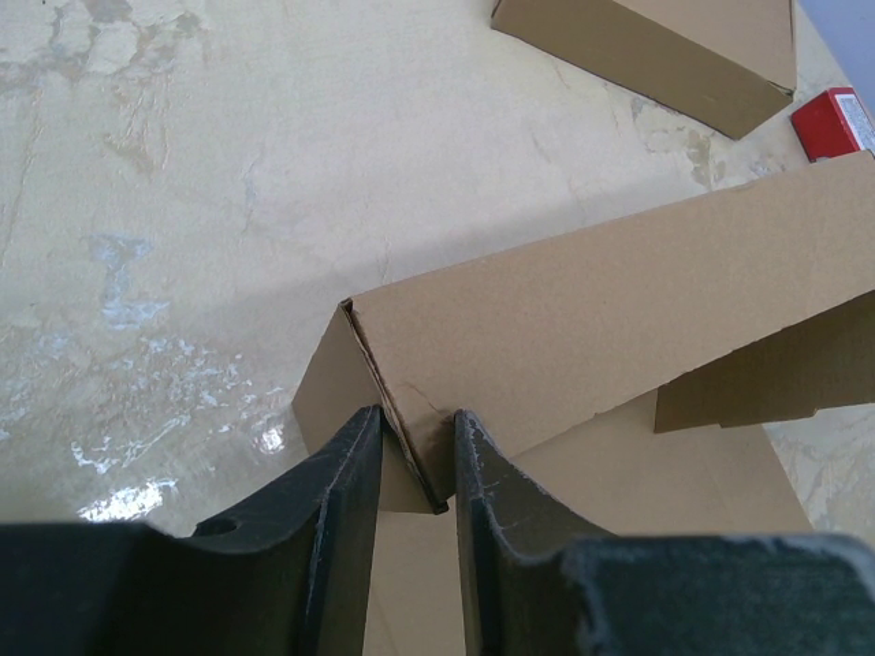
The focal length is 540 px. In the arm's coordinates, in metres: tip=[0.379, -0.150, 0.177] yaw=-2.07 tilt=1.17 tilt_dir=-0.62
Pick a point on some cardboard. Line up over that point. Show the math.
Cardboard: pixel (715, 60)
Where the gripper would land: (416, 420)
Offset right in the image ≈ 0.276 m
Offset up in the image ≈ 0.321 m
Image right, in the arm's axes = (cos(yaw), sin(yaw)) = (cos(-2.07), sin(-2.07)) = (-0.479, -0.878)
Image up, in the arm's axes = (-sin(yaw), cos(yaw)) = (0.878, -0.479)
Move = offset right × image right + offset up × image up = 0.276 × (-0.479, -0.878) + 0.321 × (0.878, -0.479) = (0.150, -0.396) m
Target = tip + move = (0.379, -0.150) + (0.150, -0.396) = (0.529, -0.546) m
Distance to move = √(0.150² + (-0.396)²) = 0.423 m
Lined up before the move (within 0.02 m)? 0.423 ≥ 0.02, so no
